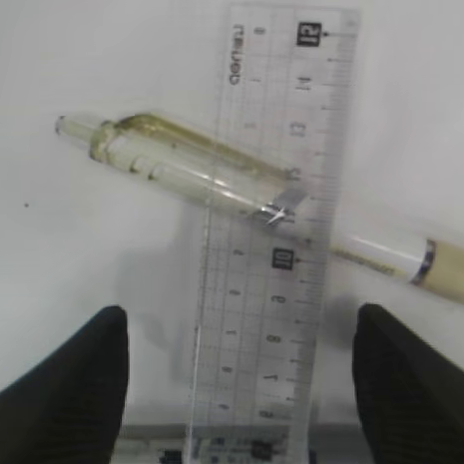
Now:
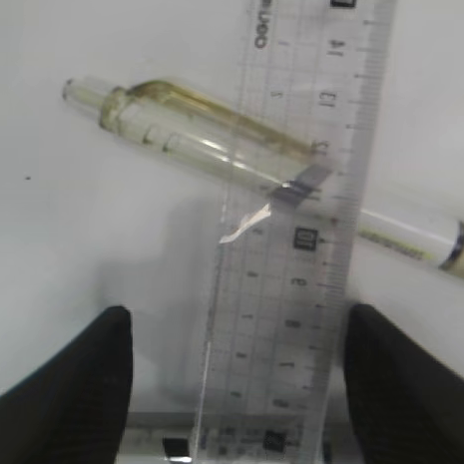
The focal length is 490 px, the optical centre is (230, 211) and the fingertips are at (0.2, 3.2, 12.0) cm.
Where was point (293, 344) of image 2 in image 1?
[275, 358]
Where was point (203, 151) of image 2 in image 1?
[185, 178]
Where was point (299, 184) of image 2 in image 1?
[275, 207]
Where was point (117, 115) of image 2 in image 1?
[105, 147]
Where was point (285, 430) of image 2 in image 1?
[272, 440]
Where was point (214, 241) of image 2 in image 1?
[198, 262]
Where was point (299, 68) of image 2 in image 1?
[270, 102]
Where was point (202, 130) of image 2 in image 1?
[184, 159]
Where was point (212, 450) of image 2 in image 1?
[204, 460]
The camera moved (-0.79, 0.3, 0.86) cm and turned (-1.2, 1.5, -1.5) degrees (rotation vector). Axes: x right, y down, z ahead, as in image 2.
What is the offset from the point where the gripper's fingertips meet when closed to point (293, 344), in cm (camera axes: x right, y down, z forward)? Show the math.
Match in image 1: (275, 358)
Lens distortion: small
With the camera's turn undone = (275, 358) rotated by (1.2, -1.5, 1.5) degrees = (258, 348)
Shift in x = 258 - 293 = -35 px
Pixels from centre = 258 - 230 = 28 px
Depth = (focal length * move right - pixels from centre * move ahead) / shift = (490 * (-0.79) - 28 * 0.86) / (-35) = (-387.1 - 24.08) / (-35) = -411.18 / (-35) = 11.7 cm
Right of the camera = (x - centre x) * depth / focal length = (293 - 230) * 11.7 / 490 = 1.5 cm
Down from the camera = (y - centre y) * depth / focal length = (344 - 211) * 11.7 / 490 = 3.2 cm
From the fingertips = (right, down, depth) - fingertips = (1.5, 3.2, 11.7) - (0.2, 3.2, 12.0) = (1.3, 0.0, -0.3) cm
If I closed now, would that point be between the fingertips? yes
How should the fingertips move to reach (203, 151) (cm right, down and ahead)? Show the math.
Match in image 1: (185, 178)
Lens distortion: small
With the camera's turn undone = (185, 178) rotated by (1.2, -1.5, 1.5) degrees = (173, 166)
Shift in x = 173 - 203 = -30 px
Pixels from centre = 173 - 230 = -57 px
Depth = (focal length * move right - pixels from centre * move ahead) / shift = (490 * (-0.79) - (-57) * 0.86) / (-30) = (-387.1 - (-49.02)) / (-30) = -338.08 / (-30) = 11.3 cm
Right of the camera = (x - centre x) * depth / focal length = (203 - 230) * 11.3 / 490 = -0.6 cm
Down from the camera = (y - centre y) * depth / focal length = (151 - 211) * 11.3 / 490 = -1.4 cm
From the fingertips = (right, down, depth) - fingertips = (-0.6, -1.4, 11.3) - (0.2, 3.2, 12.0) = (-0.8, -4.6, -0.7) cm
If I closed now, would that point be between the fingertips? no
